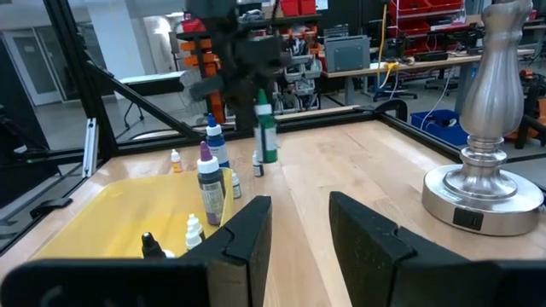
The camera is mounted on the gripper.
Should the jaws be shifted right to match up with the purple-capped bottle at <211, 176>? Return JSON.
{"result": false}
How much does the wrist need to advance for the fingertips to be even with the purple-capped bottle at <211, 176>, in millimeters? Return JSON.
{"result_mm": 224}
